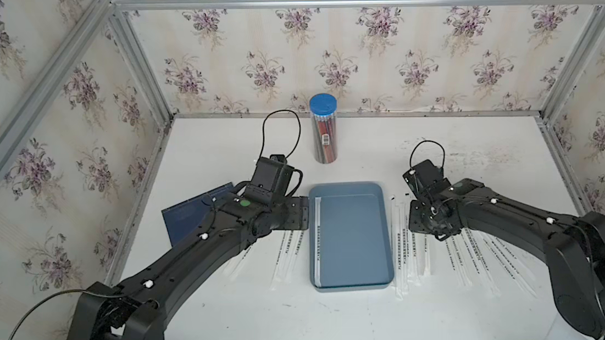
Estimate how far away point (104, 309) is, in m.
0.453
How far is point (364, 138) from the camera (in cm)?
118.2
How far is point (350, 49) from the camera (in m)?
1.113
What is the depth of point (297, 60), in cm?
112.8
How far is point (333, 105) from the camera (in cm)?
99.3
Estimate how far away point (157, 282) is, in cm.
46.2
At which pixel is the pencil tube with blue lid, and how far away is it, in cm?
(323, 106), 98.3 cm
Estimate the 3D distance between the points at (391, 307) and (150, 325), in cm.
57.5
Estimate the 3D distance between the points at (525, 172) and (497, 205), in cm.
56.8
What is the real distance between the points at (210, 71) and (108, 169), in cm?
37.3
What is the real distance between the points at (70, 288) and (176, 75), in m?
0.605
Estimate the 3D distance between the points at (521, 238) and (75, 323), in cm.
55.3
